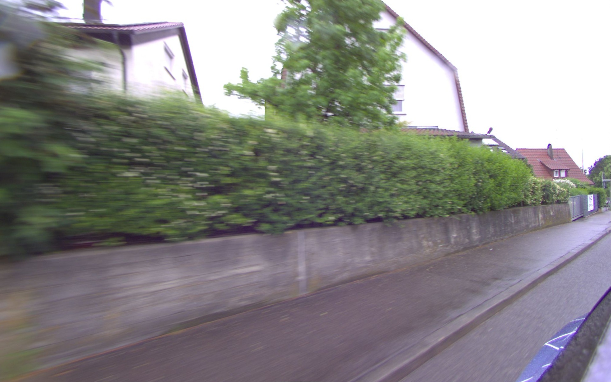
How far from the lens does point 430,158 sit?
584 centimetres

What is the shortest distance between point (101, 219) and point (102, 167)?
0.44 m

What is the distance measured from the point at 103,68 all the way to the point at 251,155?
1.74m

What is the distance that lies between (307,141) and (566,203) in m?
16.5

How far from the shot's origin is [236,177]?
3695mm

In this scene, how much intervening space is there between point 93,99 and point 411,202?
16.8 ft

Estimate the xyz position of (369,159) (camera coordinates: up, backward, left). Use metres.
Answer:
(0.43, -5.12, -1.11)

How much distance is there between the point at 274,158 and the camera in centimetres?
391

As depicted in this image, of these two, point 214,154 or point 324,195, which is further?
point 324,195

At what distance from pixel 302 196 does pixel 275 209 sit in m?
0.41

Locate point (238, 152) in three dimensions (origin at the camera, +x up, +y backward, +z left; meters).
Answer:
(0.38, -3.65, 0.73)

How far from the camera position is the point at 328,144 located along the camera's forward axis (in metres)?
4.45

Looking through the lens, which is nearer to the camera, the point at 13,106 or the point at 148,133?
the point at 13,106

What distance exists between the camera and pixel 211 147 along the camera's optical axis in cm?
344

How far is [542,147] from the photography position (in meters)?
54.1

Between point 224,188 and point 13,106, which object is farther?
point 224,188

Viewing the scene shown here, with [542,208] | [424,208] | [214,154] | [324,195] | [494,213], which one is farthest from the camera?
[542,208]

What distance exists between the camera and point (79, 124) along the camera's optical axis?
266 centimetres

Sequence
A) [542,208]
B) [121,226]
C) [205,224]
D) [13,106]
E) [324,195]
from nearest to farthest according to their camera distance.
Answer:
[13,106] → [121,226] → [205,224] → [324,195] → [542,208]

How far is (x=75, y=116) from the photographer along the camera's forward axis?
8.41 feet

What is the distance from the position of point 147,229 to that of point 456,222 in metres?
6.64

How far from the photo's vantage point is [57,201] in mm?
2592

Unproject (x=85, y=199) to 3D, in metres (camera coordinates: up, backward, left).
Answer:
(-0.10, -2.74, 1.87)
